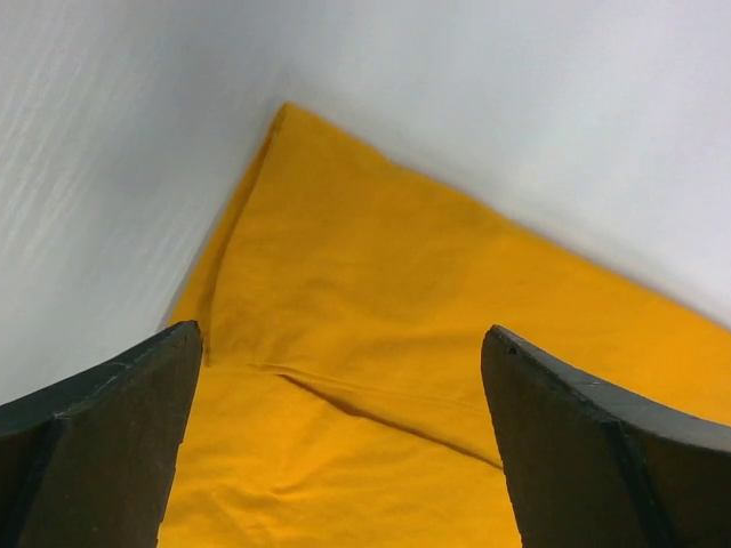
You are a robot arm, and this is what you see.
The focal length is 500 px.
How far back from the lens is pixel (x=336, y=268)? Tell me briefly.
Somewhere near 22.2cm.
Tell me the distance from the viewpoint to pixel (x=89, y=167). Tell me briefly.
Maybe 18.2cm.
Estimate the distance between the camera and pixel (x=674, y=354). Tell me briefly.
29.6cm.
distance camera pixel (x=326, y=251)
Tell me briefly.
Looks like 21.8cm.
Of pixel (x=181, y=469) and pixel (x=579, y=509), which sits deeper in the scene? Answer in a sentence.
I'd go with pixel (x=181, y=469).
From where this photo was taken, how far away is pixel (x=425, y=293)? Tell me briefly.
23.9cm or so.
